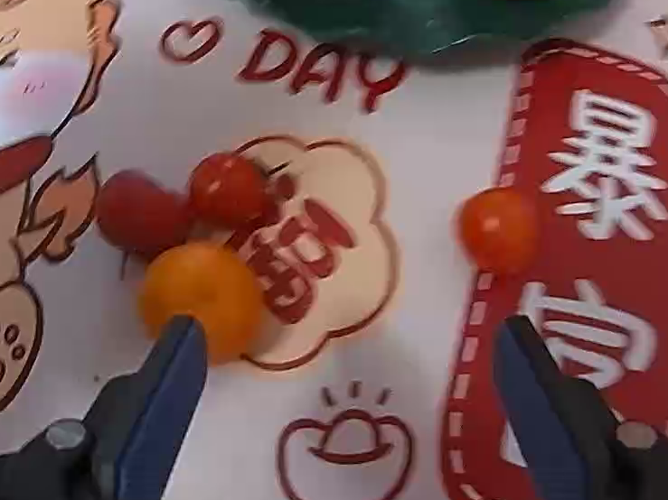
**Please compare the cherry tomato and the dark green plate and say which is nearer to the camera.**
For the cherry tomato versus the dark green plate, closer to the camera is the cherry tomato.

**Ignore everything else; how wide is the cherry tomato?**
A gripper closing on the cherry tomato needs an opening of about 3.2 cm.

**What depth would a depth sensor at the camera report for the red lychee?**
The camera sees the red lychee at a depth of 17.8 cm.

